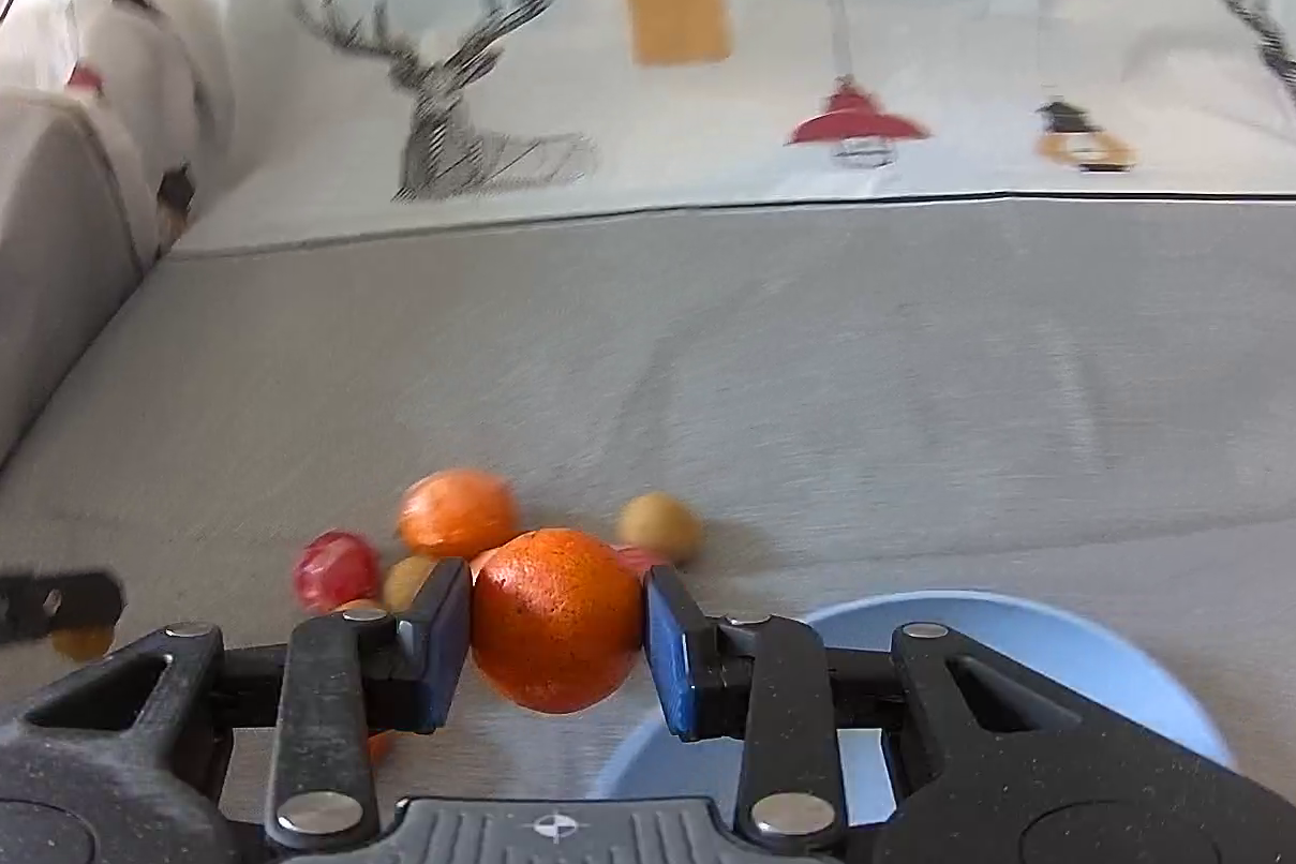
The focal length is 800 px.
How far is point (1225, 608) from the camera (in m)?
0.202
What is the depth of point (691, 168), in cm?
43.0
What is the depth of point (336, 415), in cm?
35.6
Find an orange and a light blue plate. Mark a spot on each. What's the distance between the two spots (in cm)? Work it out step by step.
Orange: pixel (556, 609), depth ≈ 12.5 cm
Light blue plate: pixel (1057, 643), depth ≈ 19.7 cm
Difference across the image ≈ 15.4 cm
Depth difference = 19.7 - 12.5 = 7.2 cm
Straight-line distance = √(difference across the image² + depth difference²) = √(15.4² + 7.2²) = 17.0 cm
